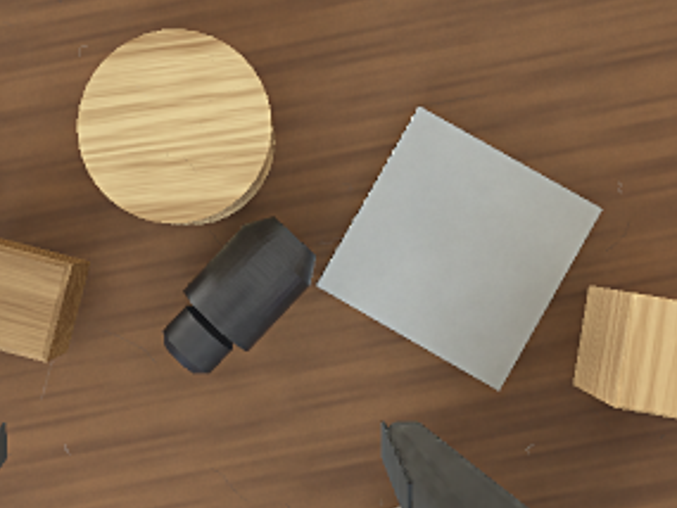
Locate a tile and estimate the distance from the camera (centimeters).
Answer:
(459, 248), 28.5 centimeters

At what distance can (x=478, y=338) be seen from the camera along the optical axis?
28.5 centimetres

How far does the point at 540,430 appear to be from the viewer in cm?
29.3

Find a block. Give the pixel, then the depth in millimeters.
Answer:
[659, 354], 254 millimeters

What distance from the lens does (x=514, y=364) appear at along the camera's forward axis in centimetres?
29.2

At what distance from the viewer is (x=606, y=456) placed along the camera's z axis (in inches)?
11.57

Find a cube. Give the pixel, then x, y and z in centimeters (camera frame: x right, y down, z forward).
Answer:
[20,300], at (-8.2, 1.2, 26.1)

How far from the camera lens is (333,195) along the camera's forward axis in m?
0.29

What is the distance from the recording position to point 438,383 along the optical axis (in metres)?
0.29

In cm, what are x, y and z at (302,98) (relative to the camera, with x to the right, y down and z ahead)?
(-1.0, -4.4, 28.9)

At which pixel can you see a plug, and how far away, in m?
(238, 295), 0.265 m

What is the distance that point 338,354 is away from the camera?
29.1 centimetres

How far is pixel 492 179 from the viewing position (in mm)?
285

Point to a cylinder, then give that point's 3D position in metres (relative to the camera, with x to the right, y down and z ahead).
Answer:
[176,129], at (-0.040, -0.031, 0.252)
